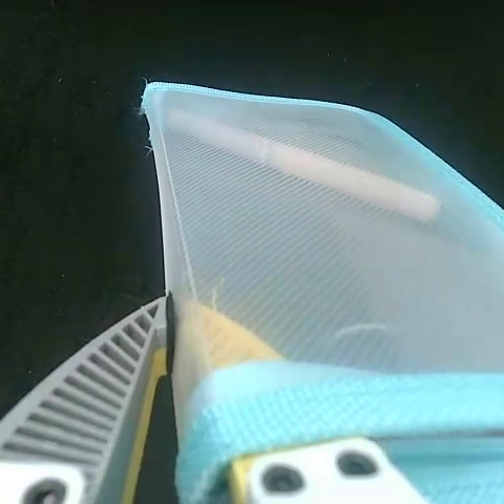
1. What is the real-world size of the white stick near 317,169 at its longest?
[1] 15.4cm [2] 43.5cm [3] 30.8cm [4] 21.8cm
[1] 15.4cm
